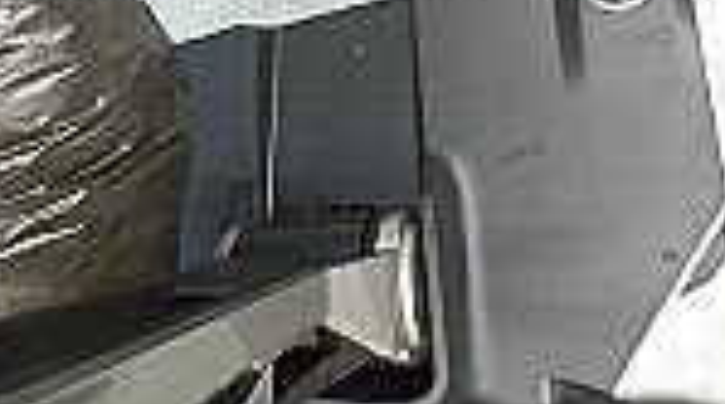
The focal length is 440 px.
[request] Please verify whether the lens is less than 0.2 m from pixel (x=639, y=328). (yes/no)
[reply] no
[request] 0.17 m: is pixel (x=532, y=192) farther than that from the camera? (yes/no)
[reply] yes
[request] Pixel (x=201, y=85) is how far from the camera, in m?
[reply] 0.524 m
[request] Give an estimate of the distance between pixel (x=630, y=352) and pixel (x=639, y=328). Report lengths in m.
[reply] 0.022 m
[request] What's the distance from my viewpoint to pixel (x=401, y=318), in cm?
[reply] 32.7 cm
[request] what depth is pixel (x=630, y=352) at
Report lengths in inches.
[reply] 14.7 in
